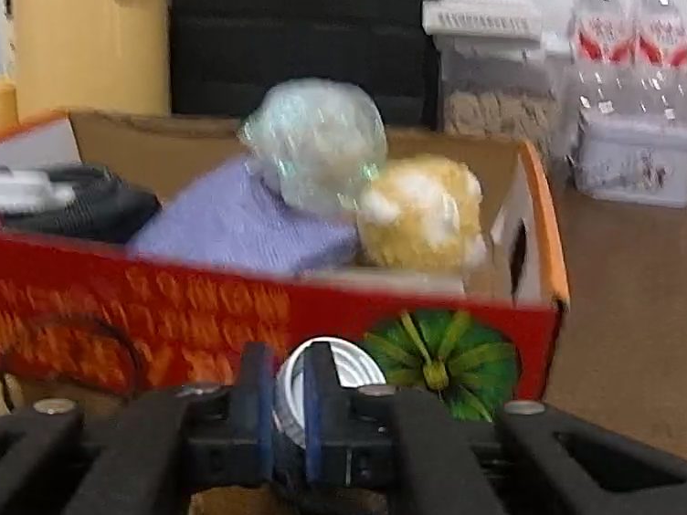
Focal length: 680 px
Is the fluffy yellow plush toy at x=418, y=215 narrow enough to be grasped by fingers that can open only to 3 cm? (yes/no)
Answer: No.
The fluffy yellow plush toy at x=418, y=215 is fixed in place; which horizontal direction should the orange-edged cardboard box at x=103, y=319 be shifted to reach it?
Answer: Right.
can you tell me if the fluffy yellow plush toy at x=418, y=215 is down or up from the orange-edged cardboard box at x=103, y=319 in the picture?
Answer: Up.
